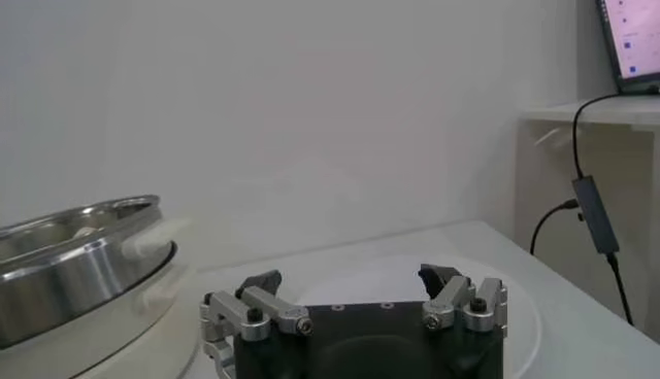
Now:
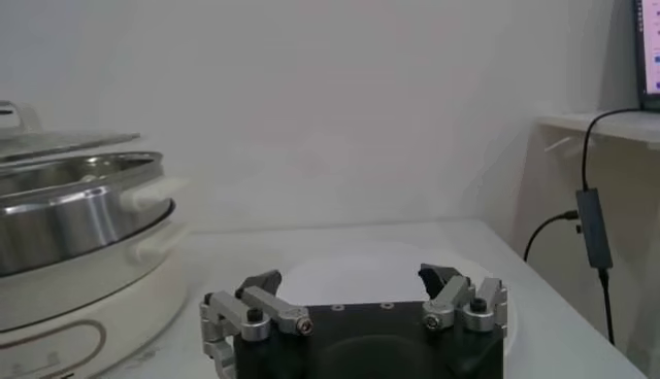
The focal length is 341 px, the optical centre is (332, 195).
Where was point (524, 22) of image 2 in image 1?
[495, 24]
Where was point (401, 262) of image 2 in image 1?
[411, 274]
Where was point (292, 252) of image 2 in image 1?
[299, 279]
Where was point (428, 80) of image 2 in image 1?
[411, 91]
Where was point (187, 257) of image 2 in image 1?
[193, 298]
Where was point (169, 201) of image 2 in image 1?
[171, 244]
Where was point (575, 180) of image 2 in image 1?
[569, 170]
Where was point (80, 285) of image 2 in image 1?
[89, 344]
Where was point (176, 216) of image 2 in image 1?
[179, 259]
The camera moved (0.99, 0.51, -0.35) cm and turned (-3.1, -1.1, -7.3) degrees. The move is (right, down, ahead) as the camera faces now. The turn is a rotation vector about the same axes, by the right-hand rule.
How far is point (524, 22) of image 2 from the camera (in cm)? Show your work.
In image 1: (495, 24)
Lens distortion: small
Without the rotation = (495, 24) rotated by (3.1, 1.1, 7.3) degrees = (530, 22)
Disparity in x = 530 - 524 = 6 px, too small to triangulate
Depth by eye ≈ 65.4 cm
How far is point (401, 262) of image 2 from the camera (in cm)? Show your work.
In image 1: (411, 274)
Lens distortion: small
Without the rotation = (411, 274) rotated by (3.1, 1.1, 7.3) degrees = (407, 265)
Disparity in x = 407 - 401 = 6 px, too small to triangulate
Depth by eye ≈ 58.1 cm
